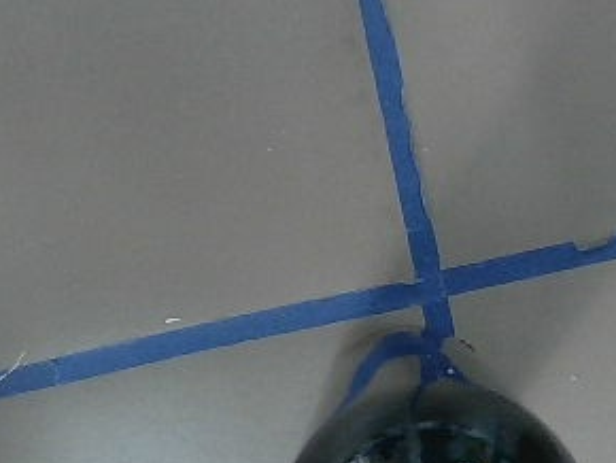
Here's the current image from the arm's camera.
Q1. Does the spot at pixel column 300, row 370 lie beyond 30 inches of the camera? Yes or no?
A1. no

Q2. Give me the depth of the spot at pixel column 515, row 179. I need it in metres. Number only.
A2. 0.35

